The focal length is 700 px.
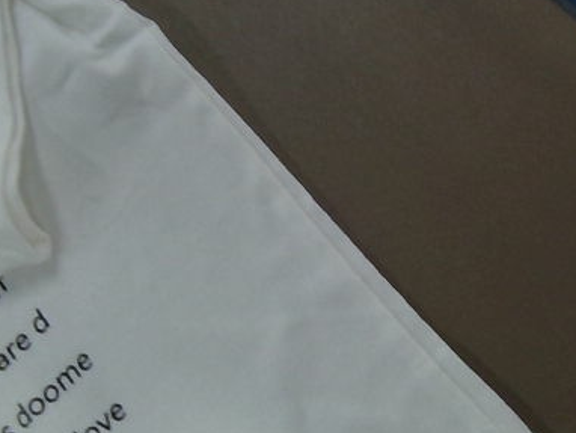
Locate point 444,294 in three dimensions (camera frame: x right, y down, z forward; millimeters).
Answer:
(51, 26, 224)

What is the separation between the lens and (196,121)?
0.252 metres

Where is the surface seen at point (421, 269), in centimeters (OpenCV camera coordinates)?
(4.4, 1.7, 22.7)

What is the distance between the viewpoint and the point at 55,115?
26.7cm

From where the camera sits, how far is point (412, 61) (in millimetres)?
234

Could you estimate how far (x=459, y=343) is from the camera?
222mm

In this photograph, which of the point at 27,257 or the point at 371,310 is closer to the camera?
the point at 371,310

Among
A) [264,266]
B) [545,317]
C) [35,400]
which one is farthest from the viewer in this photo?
[35,400]

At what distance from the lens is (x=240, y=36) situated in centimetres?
25.3

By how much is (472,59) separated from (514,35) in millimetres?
15

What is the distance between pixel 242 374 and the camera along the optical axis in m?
0.240

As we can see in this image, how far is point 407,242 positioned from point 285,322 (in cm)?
5.0

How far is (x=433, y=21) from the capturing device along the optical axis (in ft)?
0.764

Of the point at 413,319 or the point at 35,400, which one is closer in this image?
the point at 413,319

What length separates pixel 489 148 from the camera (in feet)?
0.735

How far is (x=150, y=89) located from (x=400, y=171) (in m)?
0.095

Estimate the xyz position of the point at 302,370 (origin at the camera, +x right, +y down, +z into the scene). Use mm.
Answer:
(5, 52, 234)

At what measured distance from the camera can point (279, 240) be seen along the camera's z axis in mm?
240

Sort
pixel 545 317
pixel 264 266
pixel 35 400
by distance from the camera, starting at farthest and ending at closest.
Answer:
pixel 35 400, pixel 264 266, pixel 545 317

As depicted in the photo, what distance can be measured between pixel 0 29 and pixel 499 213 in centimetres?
19.6

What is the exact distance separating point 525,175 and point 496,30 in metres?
0.048

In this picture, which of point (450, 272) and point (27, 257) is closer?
point (450, 272)

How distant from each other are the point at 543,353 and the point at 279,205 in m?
0.100
